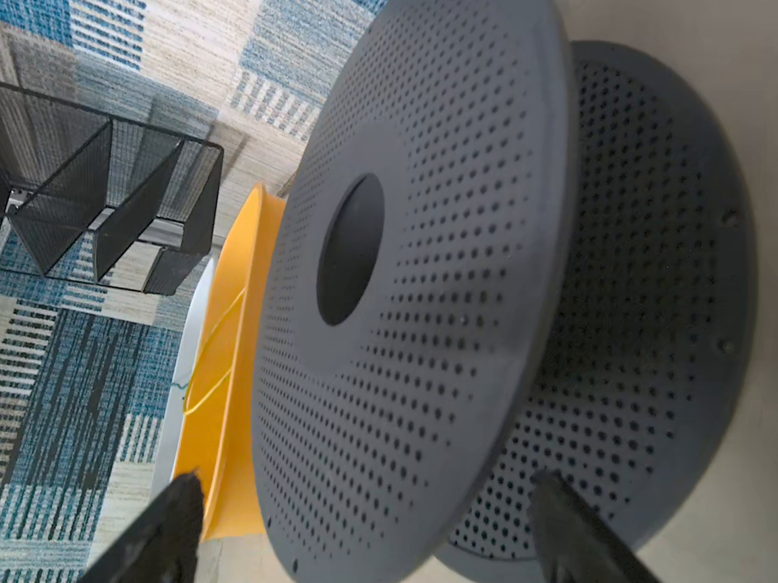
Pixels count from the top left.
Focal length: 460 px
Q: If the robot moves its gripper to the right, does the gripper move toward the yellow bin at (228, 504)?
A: nope
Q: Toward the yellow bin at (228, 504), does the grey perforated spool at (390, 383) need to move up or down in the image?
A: down
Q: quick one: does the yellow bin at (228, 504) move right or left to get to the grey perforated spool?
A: right
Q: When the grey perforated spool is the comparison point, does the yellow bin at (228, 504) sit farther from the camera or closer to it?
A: farther
